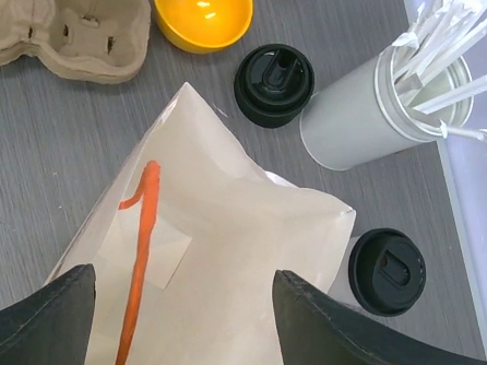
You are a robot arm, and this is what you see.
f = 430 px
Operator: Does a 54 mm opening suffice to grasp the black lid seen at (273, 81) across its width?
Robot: Nope
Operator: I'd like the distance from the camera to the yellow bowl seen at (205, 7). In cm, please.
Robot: 47.9 cm
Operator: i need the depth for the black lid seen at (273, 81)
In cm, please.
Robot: 48.1 cm
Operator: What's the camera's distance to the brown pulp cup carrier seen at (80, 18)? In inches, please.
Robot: 17.1 in
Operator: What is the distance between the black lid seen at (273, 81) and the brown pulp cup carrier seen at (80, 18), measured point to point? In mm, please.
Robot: 218 mm
